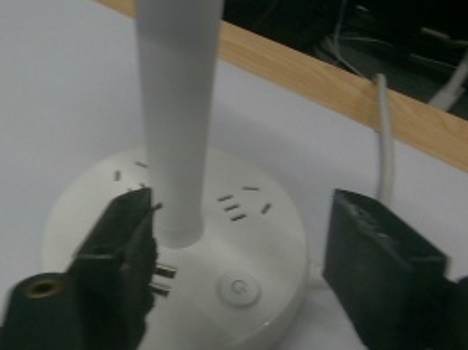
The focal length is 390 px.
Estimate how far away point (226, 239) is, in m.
0.166
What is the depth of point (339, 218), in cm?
9.2
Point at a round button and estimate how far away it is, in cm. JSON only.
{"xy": [237, 284], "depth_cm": 15.2}
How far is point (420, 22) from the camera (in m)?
1.439
